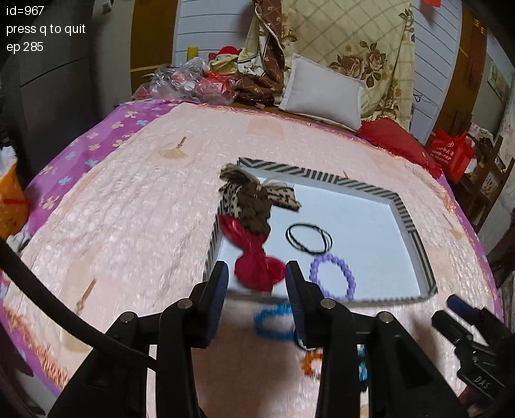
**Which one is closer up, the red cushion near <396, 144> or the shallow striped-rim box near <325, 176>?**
The shallow striped-rim box.

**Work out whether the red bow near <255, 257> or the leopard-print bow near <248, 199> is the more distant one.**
The leopard-print bow.

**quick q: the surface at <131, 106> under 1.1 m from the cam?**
Yes.

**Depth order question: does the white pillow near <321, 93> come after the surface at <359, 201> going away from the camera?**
Yes.

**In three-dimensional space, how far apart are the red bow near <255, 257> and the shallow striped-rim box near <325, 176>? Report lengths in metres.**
0.208 m.

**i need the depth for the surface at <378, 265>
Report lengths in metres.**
0.254 m.

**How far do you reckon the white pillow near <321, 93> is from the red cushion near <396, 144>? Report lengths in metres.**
0.418 m.

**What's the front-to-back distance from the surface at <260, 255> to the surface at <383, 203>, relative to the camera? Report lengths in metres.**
0.134 m.

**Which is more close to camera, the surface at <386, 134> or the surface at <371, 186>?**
The surface at <371, 186>.

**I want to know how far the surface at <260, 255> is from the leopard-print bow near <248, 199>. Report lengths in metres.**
0.074 m.

